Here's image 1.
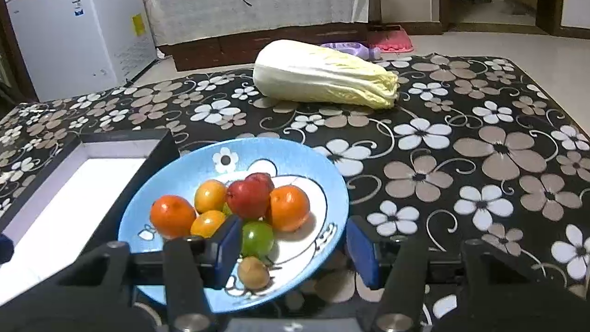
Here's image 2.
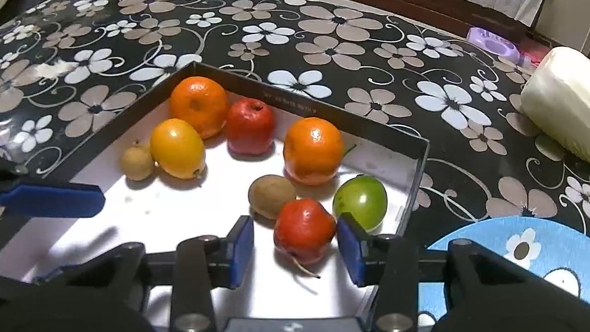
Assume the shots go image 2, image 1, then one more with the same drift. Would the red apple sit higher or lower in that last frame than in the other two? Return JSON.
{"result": "lower"}
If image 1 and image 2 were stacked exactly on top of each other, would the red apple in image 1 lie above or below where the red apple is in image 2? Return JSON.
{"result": "below"}
